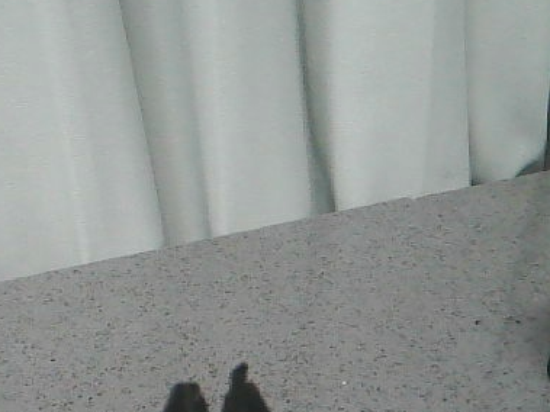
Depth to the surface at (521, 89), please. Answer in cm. 67.4 cm.
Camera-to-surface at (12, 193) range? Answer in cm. 53.3 cm.
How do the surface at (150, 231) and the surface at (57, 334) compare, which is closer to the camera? The surface at (57, 334).
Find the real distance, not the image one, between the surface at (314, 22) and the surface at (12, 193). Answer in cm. 26.7 cm.
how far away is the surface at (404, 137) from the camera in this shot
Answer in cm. 61.1 cm.
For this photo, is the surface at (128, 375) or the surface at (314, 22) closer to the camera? The surface at (128, 375).
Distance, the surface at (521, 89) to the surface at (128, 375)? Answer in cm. 44.2 cm.
